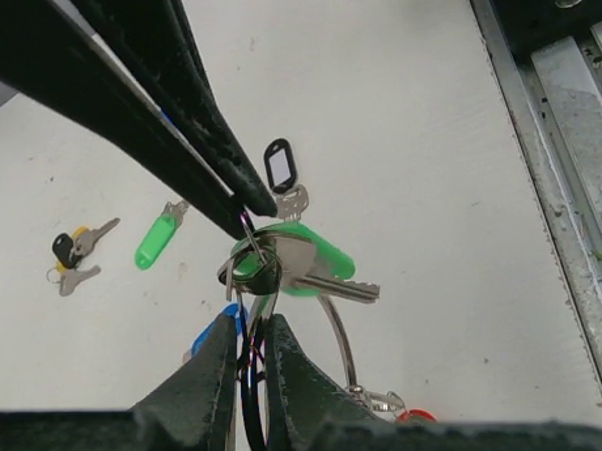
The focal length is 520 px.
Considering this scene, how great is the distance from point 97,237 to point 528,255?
353 mm

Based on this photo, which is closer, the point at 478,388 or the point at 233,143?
the point at 233,143

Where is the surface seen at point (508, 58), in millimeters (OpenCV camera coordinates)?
(119, -96, 314)

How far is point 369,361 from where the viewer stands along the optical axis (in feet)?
0.883

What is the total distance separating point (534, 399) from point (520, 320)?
0.117 feet

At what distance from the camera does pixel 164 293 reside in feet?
1.232

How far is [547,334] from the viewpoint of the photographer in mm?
233

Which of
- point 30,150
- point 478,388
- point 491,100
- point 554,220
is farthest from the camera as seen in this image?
point 30,150

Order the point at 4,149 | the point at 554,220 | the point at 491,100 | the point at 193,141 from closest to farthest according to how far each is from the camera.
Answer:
the point at 193,141
the point at 554,220
the point at 491,100
the point at 4,149

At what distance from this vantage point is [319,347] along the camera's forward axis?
0.289m

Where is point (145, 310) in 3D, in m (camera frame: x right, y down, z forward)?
(-0.118, 0.064, 0.378)

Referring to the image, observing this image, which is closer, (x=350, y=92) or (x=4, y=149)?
(x=350, y=92)

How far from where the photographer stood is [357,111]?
13.93 inches

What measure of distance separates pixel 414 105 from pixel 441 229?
0.091 metres

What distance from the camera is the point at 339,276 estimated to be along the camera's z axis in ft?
0.485

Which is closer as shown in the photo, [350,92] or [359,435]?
[359,435]

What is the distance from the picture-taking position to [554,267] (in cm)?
24.5

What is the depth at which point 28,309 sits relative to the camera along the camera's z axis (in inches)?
18.33

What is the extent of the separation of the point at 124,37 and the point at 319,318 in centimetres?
23.6

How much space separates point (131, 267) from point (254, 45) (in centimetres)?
21.8

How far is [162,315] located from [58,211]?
0.228 meters

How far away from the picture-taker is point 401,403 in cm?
24.1

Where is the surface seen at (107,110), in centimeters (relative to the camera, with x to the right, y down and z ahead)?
(-3.2, -1.9, 8.4)
